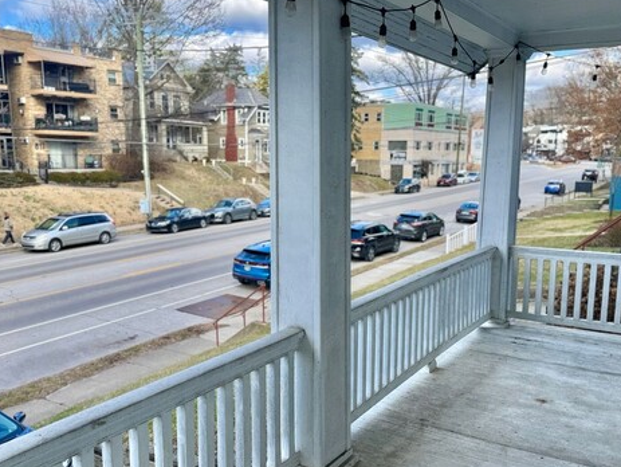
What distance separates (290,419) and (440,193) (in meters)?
2.93

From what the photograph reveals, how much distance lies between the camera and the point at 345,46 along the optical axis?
8.04 ft

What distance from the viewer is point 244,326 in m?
3.93

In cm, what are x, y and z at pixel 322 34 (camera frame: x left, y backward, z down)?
(-5, -229, -77)

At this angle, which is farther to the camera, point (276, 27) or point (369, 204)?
point (369, 204)

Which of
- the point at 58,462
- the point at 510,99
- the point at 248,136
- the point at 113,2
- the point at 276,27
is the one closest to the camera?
the point at 58,462

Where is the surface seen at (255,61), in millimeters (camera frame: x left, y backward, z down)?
(383, -4190, -1208)

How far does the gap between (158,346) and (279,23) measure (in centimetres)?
217

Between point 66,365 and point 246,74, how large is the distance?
287 cm

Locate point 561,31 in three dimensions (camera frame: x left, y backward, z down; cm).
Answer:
(-187, -435, -150)

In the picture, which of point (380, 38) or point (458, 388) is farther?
point (458, 388)

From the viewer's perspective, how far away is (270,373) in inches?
92.5

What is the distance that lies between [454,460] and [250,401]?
3.71ft

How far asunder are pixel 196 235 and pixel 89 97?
1074 mm

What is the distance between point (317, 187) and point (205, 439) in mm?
1040

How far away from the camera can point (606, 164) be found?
35.5 feet

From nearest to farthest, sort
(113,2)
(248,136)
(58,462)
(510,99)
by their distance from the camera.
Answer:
(58,462), (113,2), (248,136), (510,99)

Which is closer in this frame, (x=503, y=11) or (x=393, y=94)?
(x=503, y=11)

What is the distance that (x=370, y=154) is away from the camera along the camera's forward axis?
12.9 feet

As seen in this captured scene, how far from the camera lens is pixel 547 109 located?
11648 millimetres

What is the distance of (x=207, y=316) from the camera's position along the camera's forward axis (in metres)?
4.07

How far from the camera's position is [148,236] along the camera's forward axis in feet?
9.50

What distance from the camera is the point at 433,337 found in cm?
383
